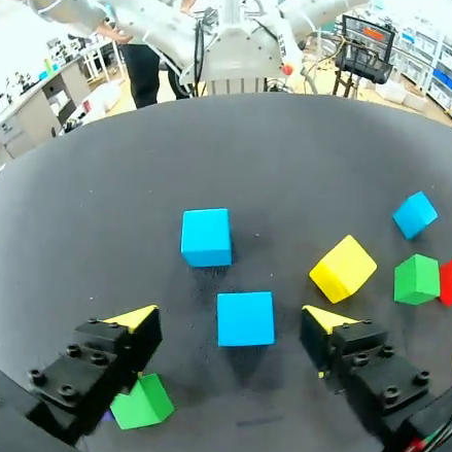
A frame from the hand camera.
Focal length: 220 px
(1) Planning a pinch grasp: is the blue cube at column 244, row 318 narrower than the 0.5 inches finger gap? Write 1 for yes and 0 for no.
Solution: 0
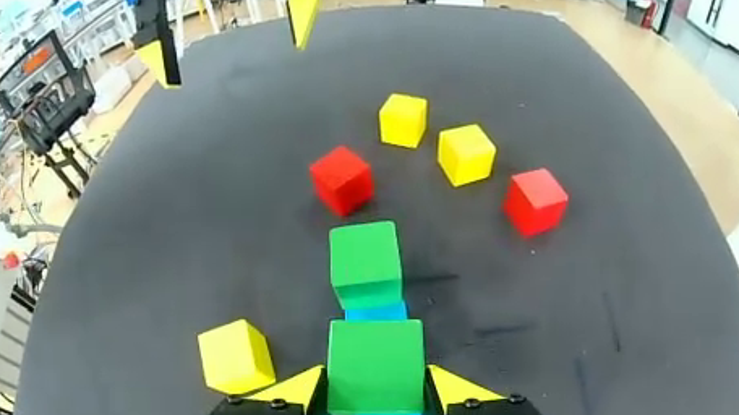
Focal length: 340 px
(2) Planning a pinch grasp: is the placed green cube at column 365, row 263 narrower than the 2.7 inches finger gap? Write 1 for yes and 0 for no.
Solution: 1
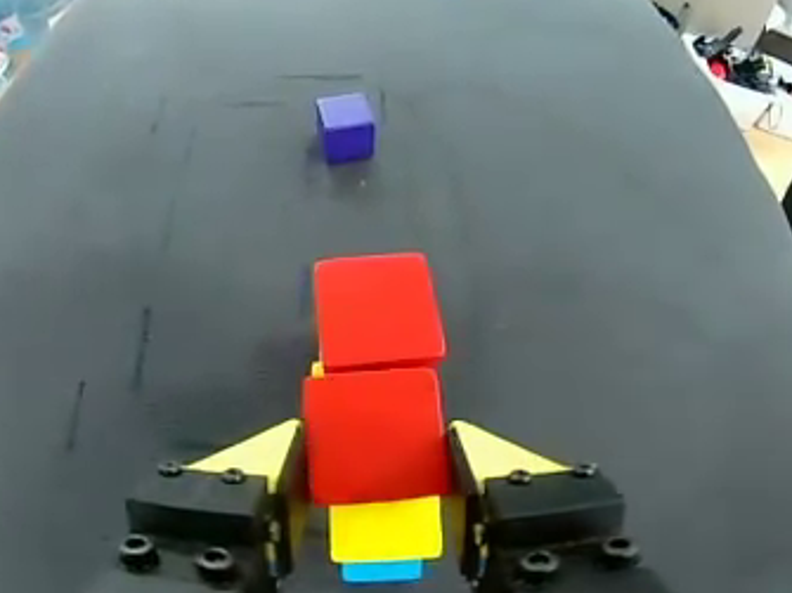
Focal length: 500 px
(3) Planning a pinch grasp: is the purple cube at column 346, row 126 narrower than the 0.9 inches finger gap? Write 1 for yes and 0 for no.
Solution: 0
